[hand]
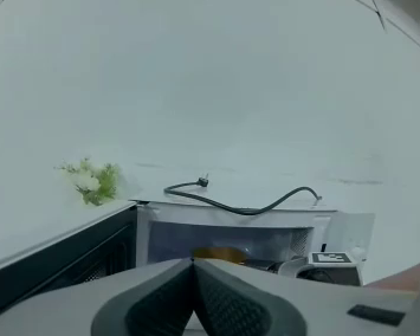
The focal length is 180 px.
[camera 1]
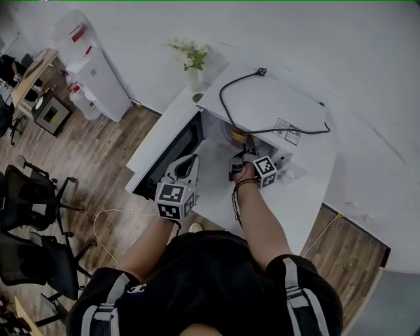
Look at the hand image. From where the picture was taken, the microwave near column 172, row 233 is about 53.0 cm away.
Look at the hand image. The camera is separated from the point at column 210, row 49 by 61.4 cm.
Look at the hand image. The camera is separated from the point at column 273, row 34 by 64.3 cm.
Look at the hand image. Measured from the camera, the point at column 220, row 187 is 60.1 cm away.
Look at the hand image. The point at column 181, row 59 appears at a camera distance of 60.2 cm.
